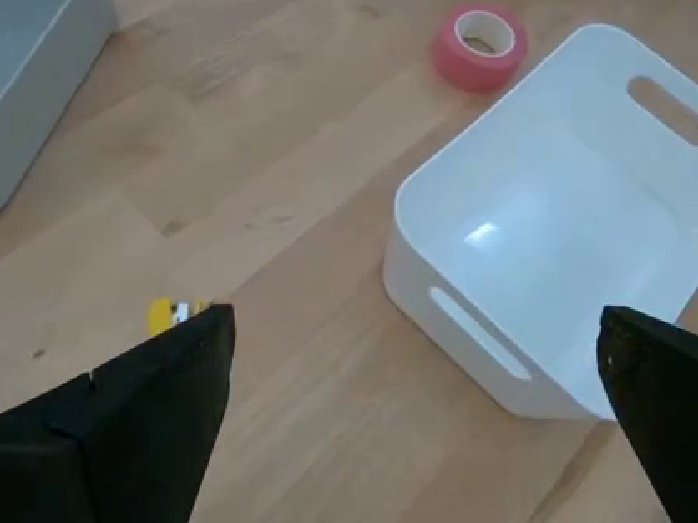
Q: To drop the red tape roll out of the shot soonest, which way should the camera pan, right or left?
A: left
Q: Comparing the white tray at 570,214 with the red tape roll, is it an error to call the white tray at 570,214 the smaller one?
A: yes
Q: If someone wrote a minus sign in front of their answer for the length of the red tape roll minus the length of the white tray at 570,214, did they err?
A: no
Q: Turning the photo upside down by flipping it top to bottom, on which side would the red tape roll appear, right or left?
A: right
